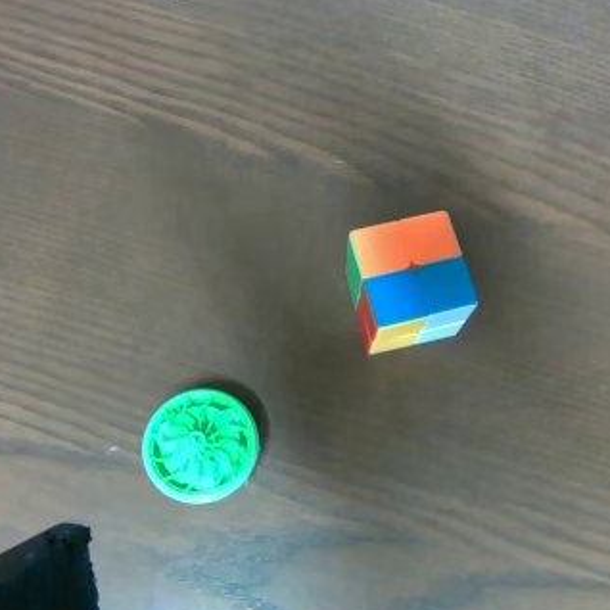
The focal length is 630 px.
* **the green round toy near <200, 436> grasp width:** 52 millimetres
